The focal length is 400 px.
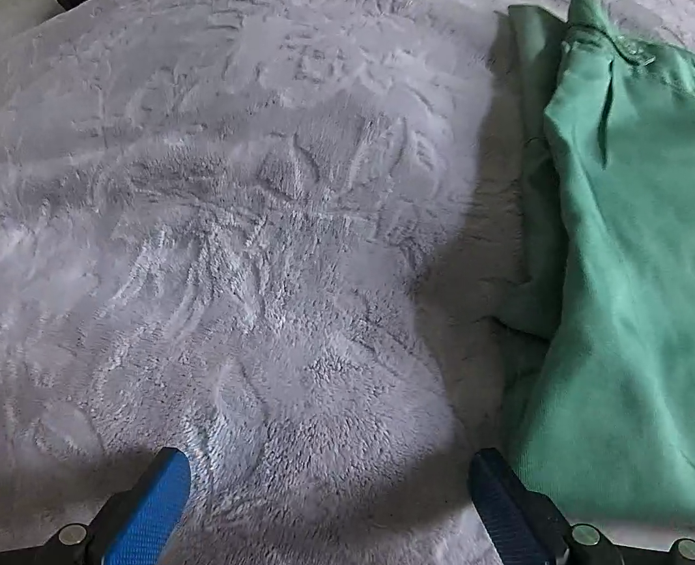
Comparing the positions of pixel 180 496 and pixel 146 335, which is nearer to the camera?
pixel 180 496

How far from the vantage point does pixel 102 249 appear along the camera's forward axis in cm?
14.5

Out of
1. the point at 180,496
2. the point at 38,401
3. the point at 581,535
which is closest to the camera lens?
the point at 581,535

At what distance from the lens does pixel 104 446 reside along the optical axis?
11.7 cm

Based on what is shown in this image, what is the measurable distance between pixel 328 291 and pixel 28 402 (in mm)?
132

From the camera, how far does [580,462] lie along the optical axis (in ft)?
0.358

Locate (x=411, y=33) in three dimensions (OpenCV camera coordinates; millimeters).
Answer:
(37, -142, 194)

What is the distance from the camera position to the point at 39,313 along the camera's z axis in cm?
13.4

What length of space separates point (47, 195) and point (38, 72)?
0.162 metres

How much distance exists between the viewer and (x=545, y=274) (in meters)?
0.142

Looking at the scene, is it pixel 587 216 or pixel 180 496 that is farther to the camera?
pixel 587 216

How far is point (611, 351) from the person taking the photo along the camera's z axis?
4.90 inches

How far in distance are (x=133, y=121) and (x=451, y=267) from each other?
0.171 meters

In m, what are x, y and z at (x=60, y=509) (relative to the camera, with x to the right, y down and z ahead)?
(-0.111, 0.083, 0.107)

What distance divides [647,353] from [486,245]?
3.12 inches

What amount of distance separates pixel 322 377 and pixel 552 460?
8.2 centimetres

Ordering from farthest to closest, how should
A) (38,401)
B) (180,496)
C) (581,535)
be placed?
(38,401)
(180,496)
(581,535)

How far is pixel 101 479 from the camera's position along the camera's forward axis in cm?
11.2

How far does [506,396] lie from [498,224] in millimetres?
68

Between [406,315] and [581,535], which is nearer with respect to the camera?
[581,535]

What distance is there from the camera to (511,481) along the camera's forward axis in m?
0.090

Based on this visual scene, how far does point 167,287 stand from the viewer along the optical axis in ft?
0.455

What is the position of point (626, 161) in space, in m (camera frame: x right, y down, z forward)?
(0.136, -0.064, 0.157)
